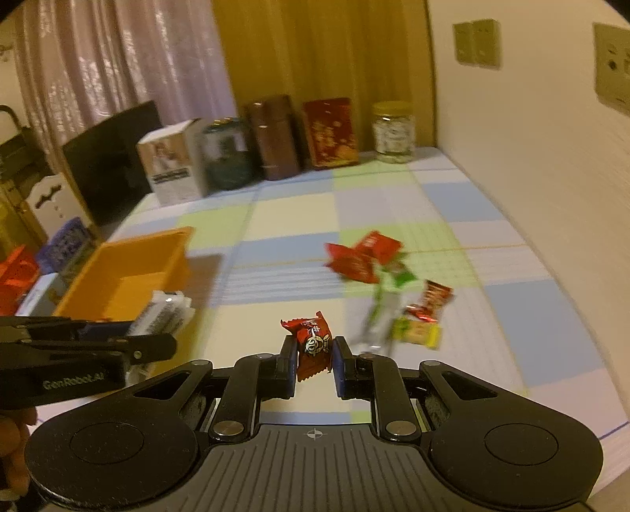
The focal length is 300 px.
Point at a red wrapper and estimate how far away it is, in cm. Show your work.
Position in the image: (314, 336)
Edges: (302, 318), (318, 372)
Span in pixels = √((318 - 302)² + (372 - 318)²) = 56 px
Physical span ≈ 2.9 cm
Depth = focal length × physical span / span in pixels = 300 × 2.9 / 56 = 15.5 cm
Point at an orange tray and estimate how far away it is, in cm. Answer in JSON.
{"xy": [117, 281], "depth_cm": 46.2}
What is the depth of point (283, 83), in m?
0.61
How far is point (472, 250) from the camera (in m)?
0.38
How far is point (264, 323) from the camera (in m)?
0.35
